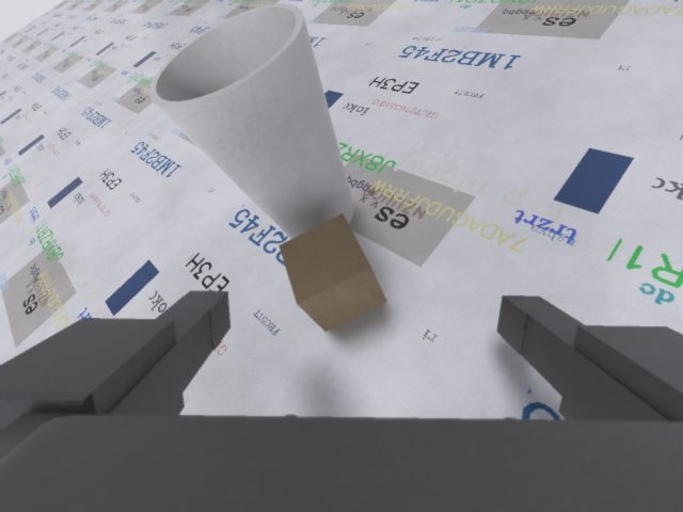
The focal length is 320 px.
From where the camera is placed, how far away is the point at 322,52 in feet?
1.048

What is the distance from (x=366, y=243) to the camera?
0.180 m

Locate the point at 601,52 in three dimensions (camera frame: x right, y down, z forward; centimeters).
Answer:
(16.2, -12.7, 20.2)

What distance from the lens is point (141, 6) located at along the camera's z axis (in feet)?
2.286

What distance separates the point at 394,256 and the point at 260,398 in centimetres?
9.5

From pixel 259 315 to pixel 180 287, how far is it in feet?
0.219

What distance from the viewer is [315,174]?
147 mm

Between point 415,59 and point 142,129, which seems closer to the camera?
point 415,59

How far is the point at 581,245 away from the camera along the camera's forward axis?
5.65 inches

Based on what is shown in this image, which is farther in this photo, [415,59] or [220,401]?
[415,59]

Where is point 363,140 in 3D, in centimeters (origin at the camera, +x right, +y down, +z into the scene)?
(1.5, -8.2, 22.9)

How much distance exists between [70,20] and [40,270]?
1023mm

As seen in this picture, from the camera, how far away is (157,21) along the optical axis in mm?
586

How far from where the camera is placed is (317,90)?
129 mm

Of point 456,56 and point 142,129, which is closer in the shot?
point 456,56

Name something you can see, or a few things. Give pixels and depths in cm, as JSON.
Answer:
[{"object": "cup", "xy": [260, 114], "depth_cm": 11.4}, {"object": "cube", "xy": [331, 274], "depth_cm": 13.5}]

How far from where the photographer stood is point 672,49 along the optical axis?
7.32 inches

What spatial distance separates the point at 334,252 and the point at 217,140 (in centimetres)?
6.3
